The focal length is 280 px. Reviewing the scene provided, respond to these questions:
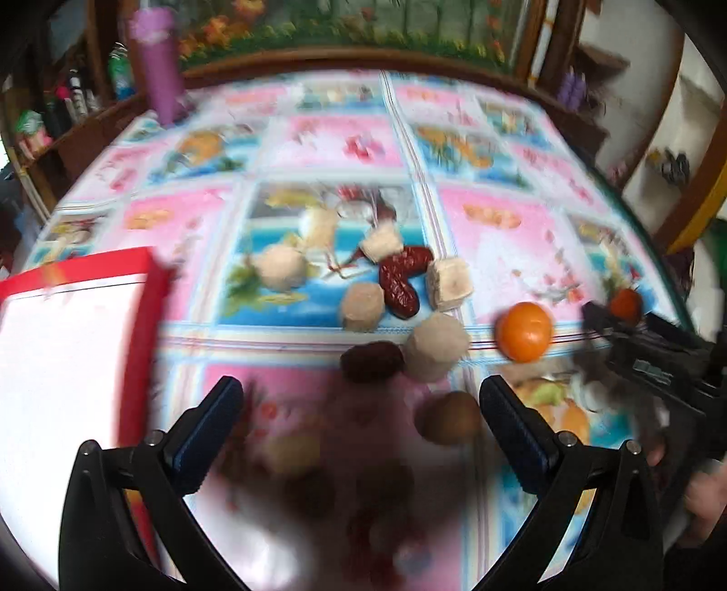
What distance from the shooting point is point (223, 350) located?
128 mm

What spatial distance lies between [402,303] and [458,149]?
222 millimetres

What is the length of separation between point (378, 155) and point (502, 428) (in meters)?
0.235

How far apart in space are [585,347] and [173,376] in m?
0.250

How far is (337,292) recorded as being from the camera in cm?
15.1

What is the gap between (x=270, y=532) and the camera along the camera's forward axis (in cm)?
8.4

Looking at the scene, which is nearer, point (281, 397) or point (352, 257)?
point (281, 397)

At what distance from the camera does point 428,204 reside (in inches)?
7.76

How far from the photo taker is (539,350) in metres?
0.119

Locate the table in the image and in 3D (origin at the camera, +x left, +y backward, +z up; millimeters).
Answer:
(499, 253), at (-98, -178, 32)

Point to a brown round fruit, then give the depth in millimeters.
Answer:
(450, 416), 107 millimeters

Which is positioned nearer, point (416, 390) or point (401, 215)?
point (416, 390)

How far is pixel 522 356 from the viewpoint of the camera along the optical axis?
4.81 inches

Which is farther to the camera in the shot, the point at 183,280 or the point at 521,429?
the point at 183,280

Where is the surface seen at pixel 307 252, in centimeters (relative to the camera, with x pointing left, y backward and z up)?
(3.2, -16.5, 2.8)

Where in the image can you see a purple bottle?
(157, 59)

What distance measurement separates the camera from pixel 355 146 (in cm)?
24.0

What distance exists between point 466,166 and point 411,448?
25.1cm

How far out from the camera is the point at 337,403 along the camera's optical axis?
0.119m

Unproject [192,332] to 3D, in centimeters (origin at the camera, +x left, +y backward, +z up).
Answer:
(9.1, -13.2, -1.8)
